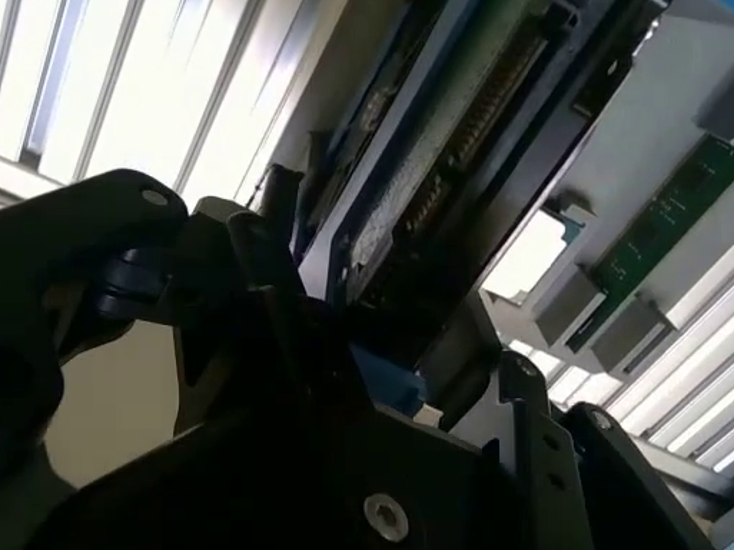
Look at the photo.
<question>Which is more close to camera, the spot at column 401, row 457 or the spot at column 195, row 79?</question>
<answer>spot at column 401, row 457</answer>
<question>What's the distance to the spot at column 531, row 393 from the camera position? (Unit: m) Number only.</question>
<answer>0.117</answer>
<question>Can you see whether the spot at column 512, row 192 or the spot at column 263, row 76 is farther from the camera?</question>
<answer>spot at column 263, row 76</answer>
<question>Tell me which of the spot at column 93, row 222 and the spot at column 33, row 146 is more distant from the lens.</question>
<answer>spot at column 33, row 146</answer>
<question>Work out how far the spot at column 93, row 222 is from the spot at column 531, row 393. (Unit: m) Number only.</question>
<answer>0.088</answer>
